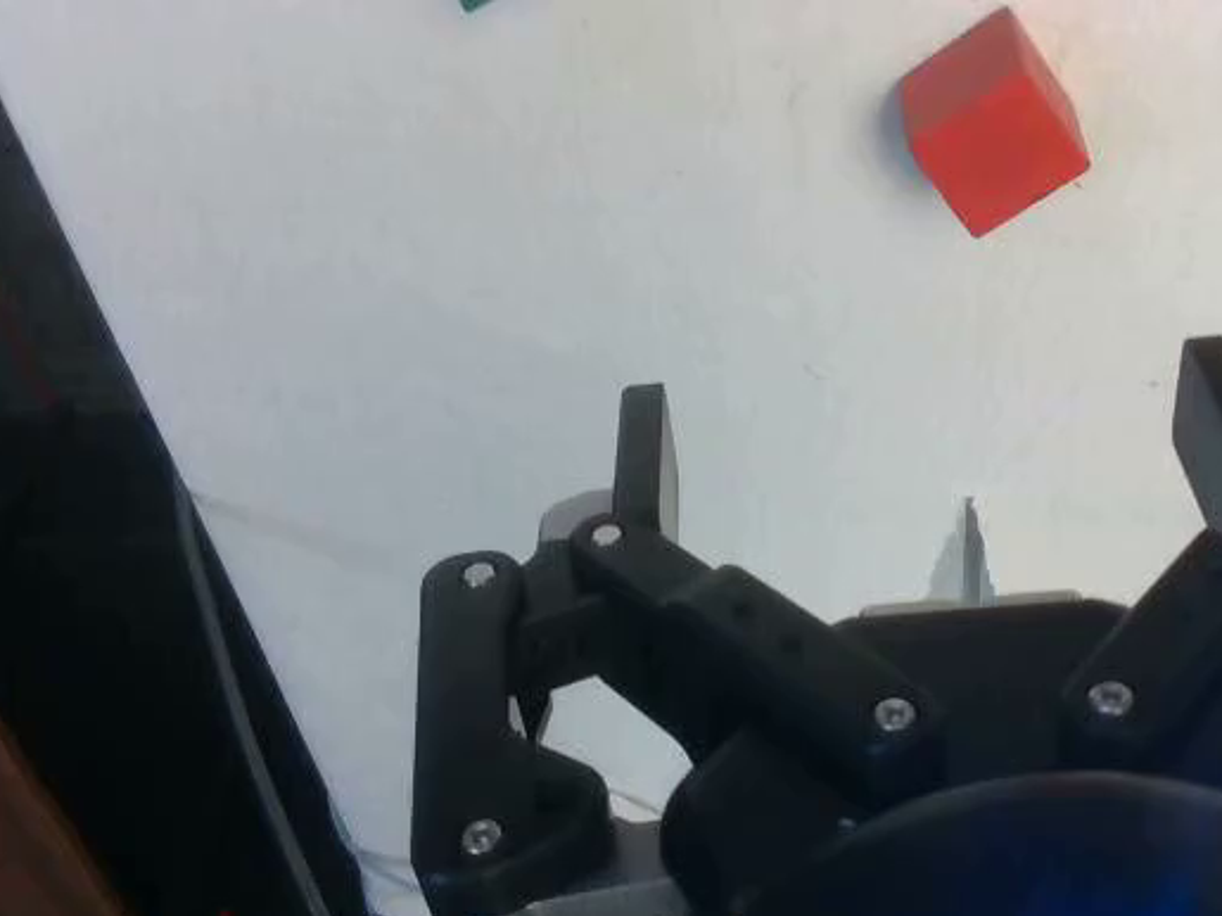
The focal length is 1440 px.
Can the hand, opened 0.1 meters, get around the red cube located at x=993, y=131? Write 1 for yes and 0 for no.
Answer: 1
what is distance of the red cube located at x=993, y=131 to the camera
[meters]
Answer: 0.508 meters.
